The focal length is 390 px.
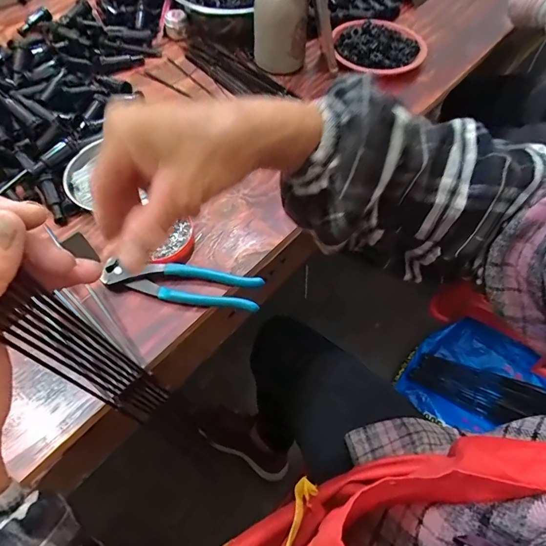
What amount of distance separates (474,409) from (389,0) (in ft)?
3.370

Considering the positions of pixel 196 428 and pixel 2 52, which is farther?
pixel 196 428

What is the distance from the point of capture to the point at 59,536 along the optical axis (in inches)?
7.91

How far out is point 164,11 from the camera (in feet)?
2.296

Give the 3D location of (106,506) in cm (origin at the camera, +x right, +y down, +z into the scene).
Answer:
(-40.9, 57.3, 96.1)

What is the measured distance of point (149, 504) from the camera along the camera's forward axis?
3.275 feet

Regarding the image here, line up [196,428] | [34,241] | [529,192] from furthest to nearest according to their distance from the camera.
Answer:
[196,428] > [529,192] > [34,241]

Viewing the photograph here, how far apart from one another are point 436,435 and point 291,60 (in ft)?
1.917

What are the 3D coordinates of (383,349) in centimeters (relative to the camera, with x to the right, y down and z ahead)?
(37.0, 25.6, 131.2)

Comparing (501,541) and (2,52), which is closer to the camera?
(501,541)

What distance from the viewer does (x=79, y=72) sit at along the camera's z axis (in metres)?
0.606

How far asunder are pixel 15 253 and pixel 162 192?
7.9cm

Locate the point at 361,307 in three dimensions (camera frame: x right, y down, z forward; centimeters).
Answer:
(27.8, 11.0, 123.8)

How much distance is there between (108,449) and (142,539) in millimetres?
230

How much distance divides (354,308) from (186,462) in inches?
26.19

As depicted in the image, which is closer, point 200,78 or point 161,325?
point 161,325

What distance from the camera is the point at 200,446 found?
3.550ft

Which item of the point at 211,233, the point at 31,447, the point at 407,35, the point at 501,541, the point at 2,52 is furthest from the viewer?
the point at 407,35

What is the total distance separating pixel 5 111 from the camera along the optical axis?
512 mm

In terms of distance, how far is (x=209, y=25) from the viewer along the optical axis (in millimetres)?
676

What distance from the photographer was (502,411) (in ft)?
3.446

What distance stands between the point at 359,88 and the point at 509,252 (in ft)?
0.482

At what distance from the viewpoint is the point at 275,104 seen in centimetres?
22.0
